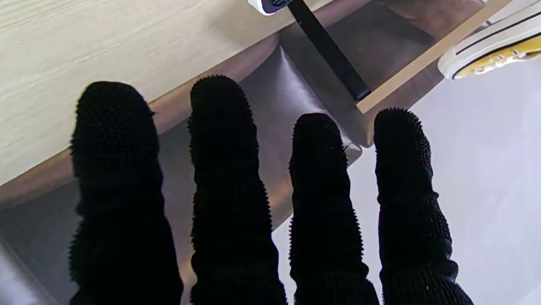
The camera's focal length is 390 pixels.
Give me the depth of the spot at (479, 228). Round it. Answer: ~56 centimetres
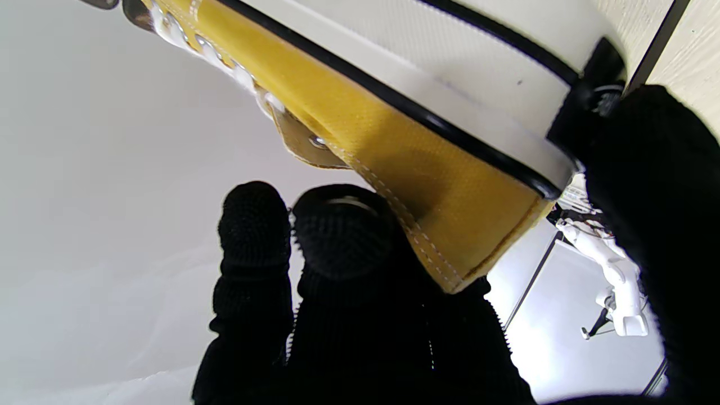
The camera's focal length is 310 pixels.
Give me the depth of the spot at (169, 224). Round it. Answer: ~29 centimetres
